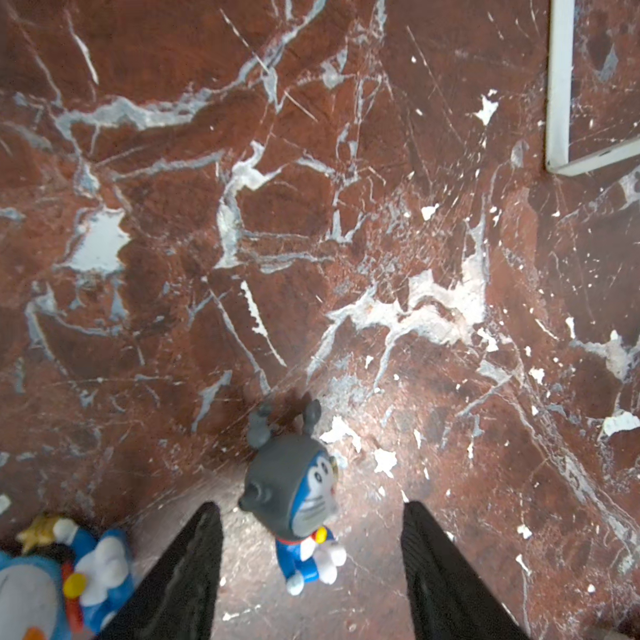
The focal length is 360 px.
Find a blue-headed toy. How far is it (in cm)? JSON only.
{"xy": [290, 474], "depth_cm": 10.2}
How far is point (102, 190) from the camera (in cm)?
11.1
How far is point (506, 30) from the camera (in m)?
0.15
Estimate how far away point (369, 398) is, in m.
0.14
